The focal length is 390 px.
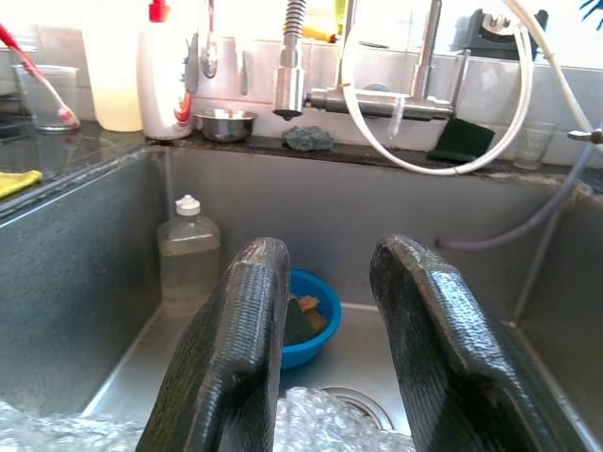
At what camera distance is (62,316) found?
0.330 metres

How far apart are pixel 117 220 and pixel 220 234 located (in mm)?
145

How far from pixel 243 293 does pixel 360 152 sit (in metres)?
0.453

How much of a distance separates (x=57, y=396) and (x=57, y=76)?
0.399 m

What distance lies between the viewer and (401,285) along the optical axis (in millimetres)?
79

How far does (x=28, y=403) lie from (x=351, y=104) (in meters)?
0.428

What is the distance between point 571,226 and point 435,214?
0.158 meters

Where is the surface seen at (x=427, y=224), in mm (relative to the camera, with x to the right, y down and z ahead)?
(165, 1, 509)

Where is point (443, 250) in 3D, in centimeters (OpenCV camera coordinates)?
(19.2, 3.8, 52.3)

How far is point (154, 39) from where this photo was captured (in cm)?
44.6

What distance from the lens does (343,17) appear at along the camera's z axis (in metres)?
0.456

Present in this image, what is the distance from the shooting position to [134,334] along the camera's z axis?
1.517ft

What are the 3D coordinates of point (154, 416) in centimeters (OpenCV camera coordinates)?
(-2.2, 2.8, 5.5)

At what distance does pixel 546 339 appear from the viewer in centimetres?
47.9

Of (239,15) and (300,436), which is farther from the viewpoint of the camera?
(239,15)

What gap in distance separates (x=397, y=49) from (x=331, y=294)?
330 mm

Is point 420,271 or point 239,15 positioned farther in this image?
point 239,15

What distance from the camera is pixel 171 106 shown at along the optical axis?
47.8cm

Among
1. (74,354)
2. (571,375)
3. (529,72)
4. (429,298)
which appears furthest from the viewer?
(529,72)

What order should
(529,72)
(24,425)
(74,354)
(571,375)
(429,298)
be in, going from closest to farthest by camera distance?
(429,298) → (24,425) → (74,354) → (571,375) → (529,72)

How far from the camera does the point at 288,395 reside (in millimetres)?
152

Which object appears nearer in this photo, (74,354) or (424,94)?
(74,354)

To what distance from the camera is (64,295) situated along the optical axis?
32.9 centimetres
